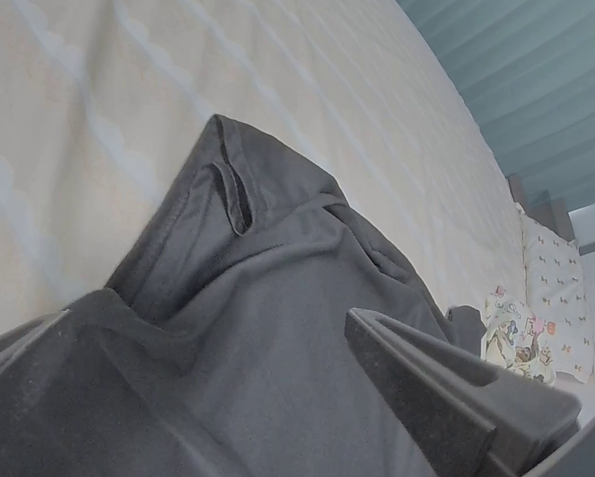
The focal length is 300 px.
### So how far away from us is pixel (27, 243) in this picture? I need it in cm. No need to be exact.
It's roughly 11 centimeters from the lens.

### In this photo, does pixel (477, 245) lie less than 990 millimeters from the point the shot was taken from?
Yes.

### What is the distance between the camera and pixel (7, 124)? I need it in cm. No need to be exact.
Maybe 10 centimeters.

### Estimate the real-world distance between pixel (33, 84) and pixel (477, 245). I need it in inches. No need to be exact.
30 inches or so.

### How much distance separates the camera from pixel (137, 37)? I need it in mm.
167 millimeters from the camera.

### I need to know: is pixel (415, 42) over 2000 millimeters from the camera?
No.

